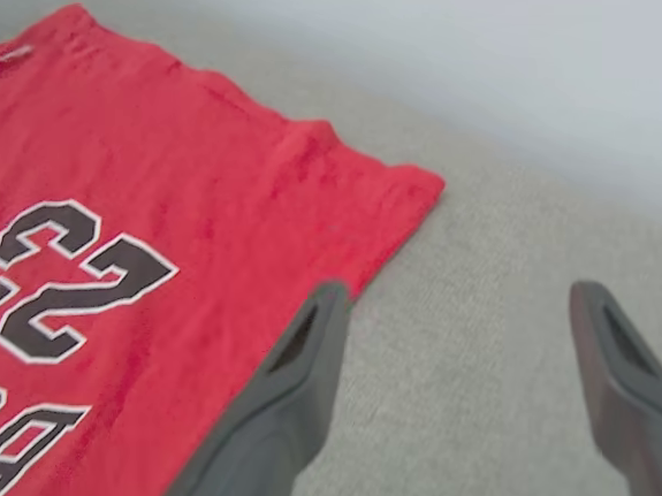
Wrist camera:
### Tell me the distance from the viewpoint to the point at (314, 170). A rough figure will do.
15 inches

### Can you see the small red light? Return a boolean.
false

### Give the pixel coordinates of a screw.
I can't tell, because I don't see any screw.

### Is the point at (473, 462) located more distant from the camera compared to the point at (276, 60)? Return a boolean.
false

### How far off is the garment located at (5, 317) from whoever took this picture? A rough figure will do.
12 inches

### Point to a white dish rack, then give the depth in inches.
I can't find the white dish rack in this picture.

